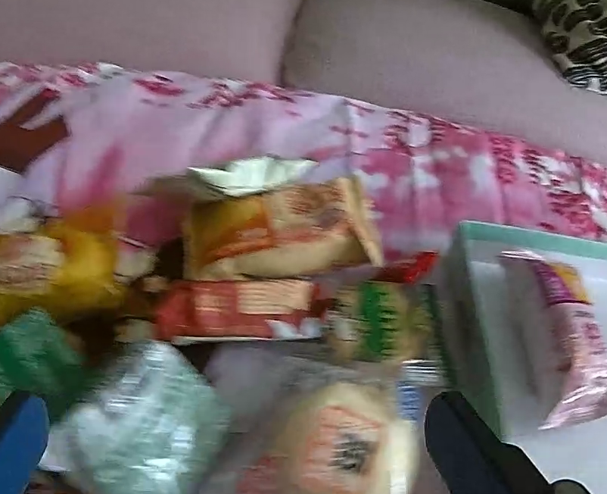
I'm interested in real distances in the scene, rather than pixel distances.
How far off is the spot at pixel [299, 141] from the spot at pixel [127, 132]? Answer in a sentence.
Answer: The distance of the spot at pixel [127, 132] from the spot at pixel [299, 141] is about 12.2 cm.
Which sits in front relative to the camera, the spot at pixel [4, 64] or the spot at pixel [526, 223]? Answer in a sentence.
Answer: Checking the spot at pixel [4, 64] against the spot at pixel [526, 223], the one with less depth is the spot at pixel [526, 223].
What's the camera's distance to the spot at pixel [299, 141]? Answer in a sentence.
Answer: Looking through the camera, the spot at pixel [299, 141] is about 32.8 cm away.
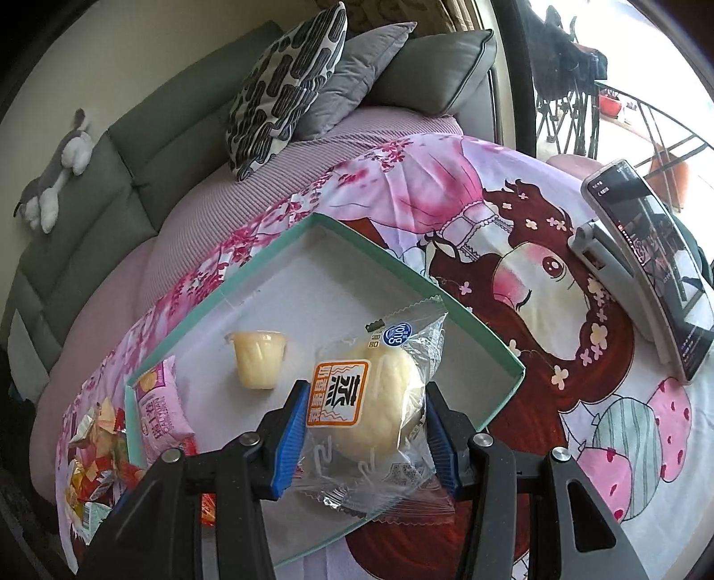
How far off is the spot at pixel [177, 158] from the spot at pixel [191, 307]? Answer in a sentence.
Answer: The distance of the spot at pixel [191, 307] from the spot at pixel [177, 158] is about 73.5 cm.
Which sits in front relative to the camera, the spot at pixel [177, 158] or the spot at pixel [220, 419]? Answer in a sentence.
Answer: Checking the spot at pixel [177, 158] against the spot at pixel [220, 419], the one with less depth is the spot at pixel [220, 419].
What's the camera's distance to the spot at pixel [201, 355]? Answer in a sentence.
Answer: Looking through the camera, the spot at pixel [201, 355] is about 23.2 cm away.
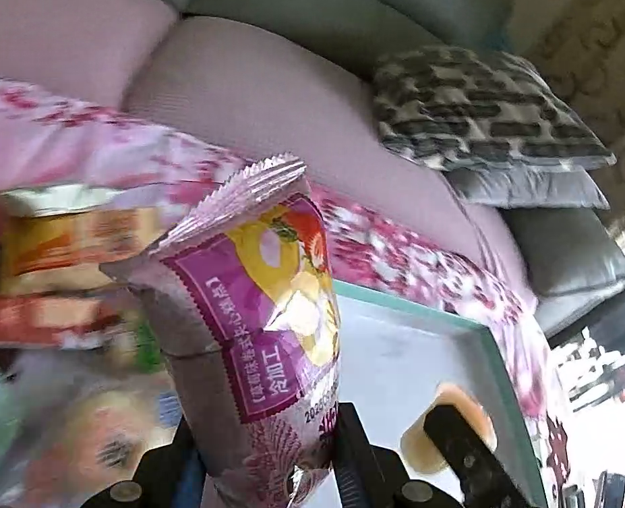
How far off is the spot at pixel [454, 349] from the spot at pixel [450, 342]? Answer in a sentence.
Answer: The distance of the spot at pixel [450, 342] from the spot at pixel [454, 349] is about 0.9 cm.
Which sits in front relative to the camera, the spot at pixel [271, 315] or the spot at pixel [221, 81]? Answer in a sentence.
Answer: Checking the spot at pixel [271, 315] against the spot at pixel [221, 81], the one with less depth is the spot at pixel [271, 315].
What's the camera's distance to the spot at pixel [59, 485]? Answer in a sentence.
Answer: Looking through the camera, the spot at pixel [59, 485] is about 11.9 cm away.
